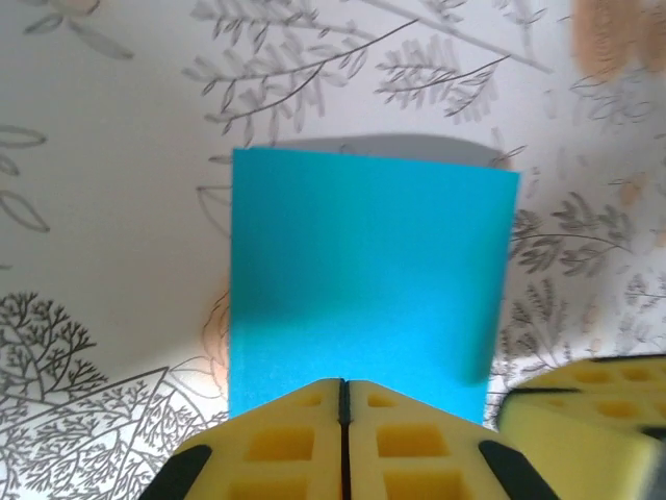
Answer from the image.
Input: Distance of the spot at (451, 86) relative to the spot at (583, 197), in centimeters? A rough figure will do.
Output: 9
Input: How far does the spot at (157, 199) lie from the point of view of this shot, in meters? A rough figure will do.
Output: 0.09
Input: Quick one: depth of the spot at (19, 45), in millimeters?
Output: 77
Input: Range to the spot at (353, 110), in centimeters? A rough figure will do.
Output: 11
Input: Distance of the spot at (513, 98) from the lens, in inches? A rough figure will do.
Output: 6
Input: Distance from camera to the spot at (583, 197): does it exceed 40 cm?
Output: No
